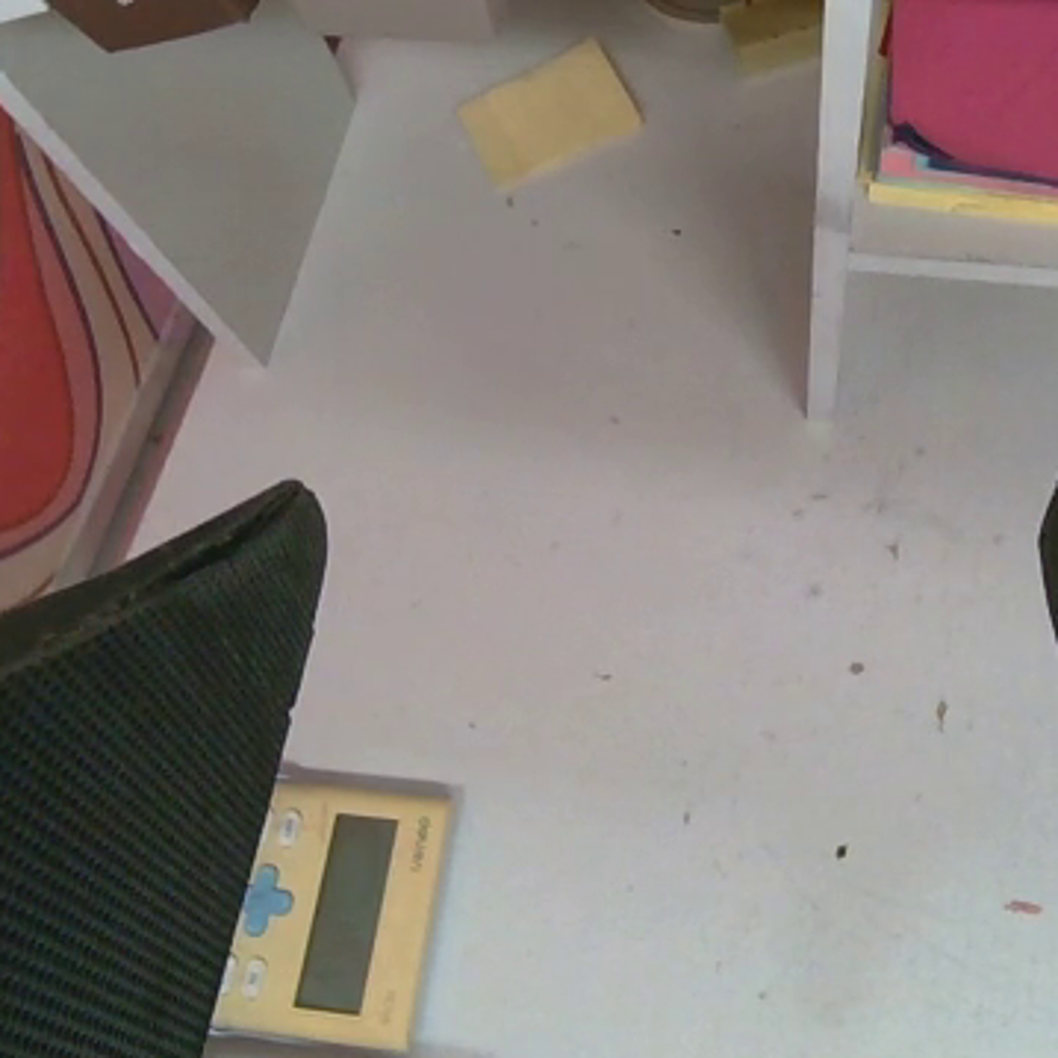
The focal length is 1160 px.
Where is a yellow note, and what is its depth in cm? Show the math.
Location: (564, 107)
Opposite edges: (478, 152), (620, 81)
Span in pixels = sqrt((620 - 478)^2 + (152 - 81)^2) = 159 px
Actual span ≈ 7.5 cm
Depth = focal length * actual span / span in pixels = 1160 * 7.5 / 159 = 54.7 cm
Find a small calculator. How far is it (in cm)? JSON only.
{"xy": [349, 864], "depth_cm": 39.0}
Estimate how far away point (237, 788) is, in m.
0.120
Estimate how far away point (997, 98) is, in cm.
36.3
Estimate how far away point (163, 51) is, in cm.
40.3
